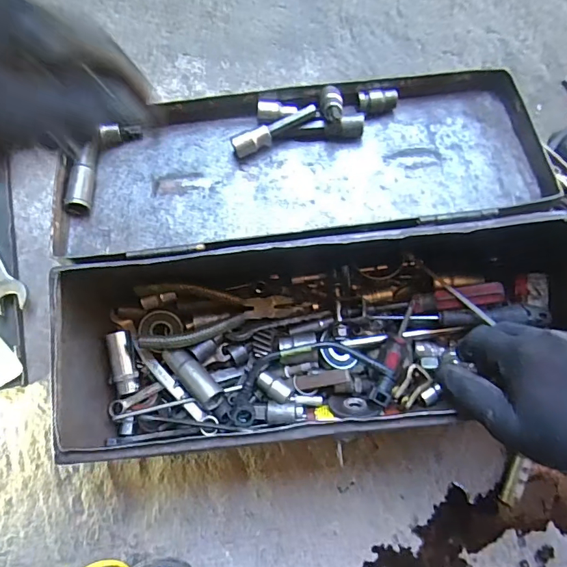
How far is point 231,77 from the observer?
57.1 cm

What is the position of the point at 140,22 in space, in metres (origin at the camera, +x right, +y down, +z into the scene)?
(-0.187, -0.343, 0.589)

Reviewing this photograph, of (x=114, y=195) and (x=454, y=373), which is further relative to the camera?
(x=114, y=195)

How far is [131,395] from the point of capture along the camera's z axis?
0.461 m

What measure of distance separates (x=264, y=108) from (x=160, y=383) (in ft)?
0.966

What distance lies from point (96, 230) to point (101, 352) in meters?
0.131

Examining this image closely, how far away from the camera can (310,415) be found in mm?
457

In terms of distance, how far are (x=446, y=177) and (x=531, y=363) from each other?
0.191 meters

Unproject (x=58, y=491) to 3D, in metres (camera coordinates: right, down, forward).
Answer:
(-0.240, 0.222, 0.478)

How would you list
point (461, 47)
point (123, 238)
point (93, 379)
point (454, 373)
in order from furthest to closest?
1. point (461, 47)
2. point (93, 379)
3. point (123, 238)
4. point (454, 373)

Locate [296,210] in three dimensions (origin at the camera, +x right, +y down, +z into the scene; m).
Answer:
(0.012, -0.067, 0.415)

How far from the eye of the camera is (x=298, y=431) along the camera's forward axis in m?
0.342

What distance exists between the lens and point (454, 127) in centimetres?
44.5

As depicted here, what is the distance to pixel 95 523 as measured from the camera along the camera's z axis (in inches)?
18.55

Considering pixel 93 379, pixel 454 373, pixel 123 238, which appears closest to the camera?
pixel 454 373

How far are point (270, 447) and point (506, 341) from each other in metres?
0.267

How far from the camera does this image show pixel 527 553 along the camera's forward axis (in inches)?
18.19

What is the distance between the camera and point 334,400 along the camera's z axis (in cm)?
45.2

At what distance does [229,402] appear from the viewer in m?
0.448

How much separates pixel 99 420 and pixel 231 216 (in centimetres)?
23.8

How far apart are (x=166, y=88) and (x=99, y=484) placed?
47.4 cm

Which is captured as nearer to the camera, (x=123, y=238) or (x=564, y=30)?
(x=123, y=238)

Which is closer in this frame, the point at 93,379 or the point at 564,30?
the point at 93,379
